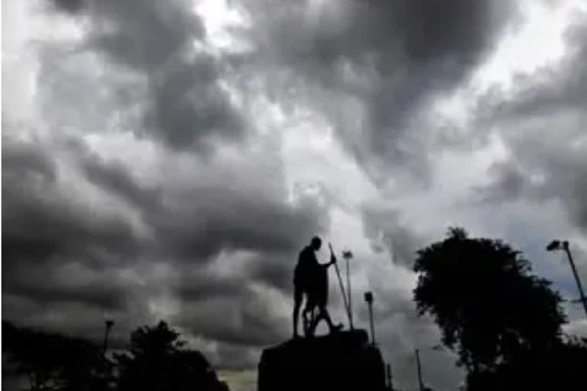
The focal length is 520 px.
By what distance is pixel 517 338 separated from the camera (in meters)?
33.1

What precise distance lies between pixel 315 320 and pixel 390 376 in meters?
38.9

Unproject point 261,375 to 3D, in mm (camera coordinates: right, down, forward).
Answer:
(-687, 3804, 10961)

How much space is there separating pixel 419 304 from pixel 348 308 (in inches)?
988

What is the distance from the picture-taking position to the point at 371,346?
10430mm

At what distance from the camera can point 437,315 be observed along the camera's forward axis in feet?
114

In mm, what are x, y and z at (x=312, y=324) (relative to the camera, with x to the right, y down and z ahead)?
(401, 2773, 11102)

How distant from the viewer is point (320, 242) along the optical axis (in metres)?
11.3

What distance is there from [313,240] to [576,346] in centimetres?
2341

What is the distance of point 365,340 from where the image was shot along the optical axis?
1055 cm

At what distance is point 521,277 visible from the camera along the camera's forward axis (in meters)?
33.4

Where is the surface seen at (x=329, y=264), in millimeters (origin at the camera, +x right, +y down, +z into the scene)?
(784, 1494, 11203)

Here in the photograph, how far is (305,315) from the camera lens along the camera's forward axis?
11.2 metres

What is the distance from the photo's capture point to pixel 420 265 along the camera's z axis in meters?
35.7

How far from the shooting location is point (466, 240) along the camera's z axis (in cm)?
3497
